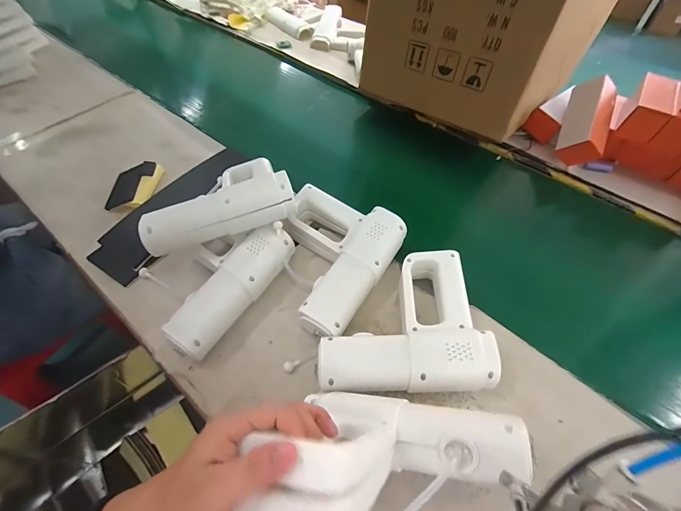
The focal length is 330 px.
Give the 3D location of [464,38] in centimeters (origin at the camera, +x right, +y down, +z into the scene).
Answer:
(23.0, -40.3, 61.4)

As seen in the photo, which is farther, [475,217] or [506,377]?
[475,217]

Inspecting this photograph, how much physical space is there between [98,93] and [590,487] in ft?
4.730

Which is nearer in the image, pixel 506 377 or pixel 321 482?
pixel 321 482

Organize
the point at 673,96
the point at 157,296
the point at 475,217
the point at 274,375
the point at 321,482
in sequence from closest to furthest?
1. the point at 321,482
2. the point at 274,375
3. the point at 157,296
4. the point at 673,96
5. the point at 475,217

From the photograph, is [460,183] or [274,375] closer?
[274,375]

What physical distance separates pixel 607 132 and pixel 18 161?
122.3 cm

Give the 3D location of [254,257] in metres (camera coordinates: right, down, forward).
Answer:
(-0.121, 0.003, 0.455)

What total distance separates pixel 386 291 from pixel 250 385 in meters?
0.228

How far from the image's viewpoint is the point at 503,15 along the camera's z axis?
0.560m

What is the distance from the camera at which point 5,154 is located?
699mm

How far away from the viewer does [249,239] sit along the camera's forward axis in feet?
1.583

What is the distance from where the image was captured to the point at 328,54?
1.005 metres

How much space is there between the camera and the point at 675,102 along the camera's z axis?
2.099ft

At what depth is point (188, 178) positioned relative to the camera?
623mm

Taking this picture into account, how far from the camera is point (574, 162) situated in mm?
696

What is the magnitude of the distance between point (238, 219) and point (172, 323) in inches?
6.19

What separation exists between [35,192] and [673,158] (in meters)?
1.206

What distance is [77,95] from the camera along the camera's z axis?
100.0 cm

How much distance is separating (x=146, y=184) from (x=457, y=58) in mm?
639

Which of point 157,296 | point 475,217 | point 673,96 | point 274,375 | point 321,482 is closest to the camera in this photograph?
point 321,482

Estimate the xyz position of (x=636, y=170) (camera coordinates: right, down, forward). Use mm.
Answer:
(627, -179, 710)

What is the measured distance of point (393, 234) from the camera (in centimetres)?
49.1
